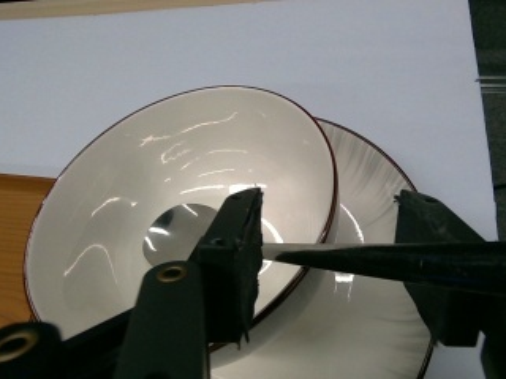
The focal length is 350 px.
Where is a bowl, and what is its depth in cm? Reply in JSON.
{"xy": [217, 141], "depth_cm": 16.5}
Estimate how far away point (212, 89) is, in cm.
15.6
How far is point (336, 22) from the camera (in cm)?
30.7
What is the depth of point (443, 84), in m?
0.242
